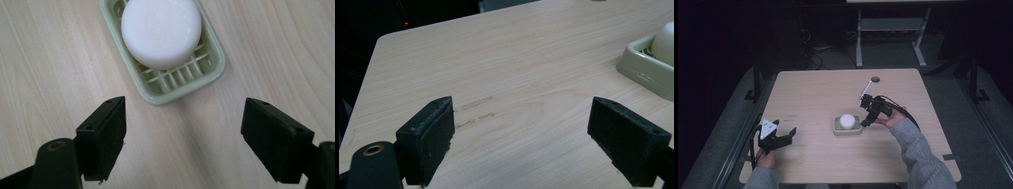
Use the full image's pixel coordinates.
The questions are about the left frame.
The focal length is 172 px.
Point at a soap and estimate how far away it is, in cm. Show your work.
Location: (160, 31)
Opposite edges: (122, 35), (200, 35)
Span in the image = 200 - 122 = 78 px
Actual span ≈ 6.2 cm
Depth = focal length · actual span / span in the image = 172 · 6.2 / 78 = 13.7 cm
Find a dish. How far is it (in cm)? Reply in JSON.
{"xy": [213, 67], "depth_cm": 15.6}
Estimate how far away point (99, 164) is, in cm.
6.8
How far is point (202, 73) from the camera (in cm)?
16.6
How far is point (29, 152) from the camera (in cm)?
18.3
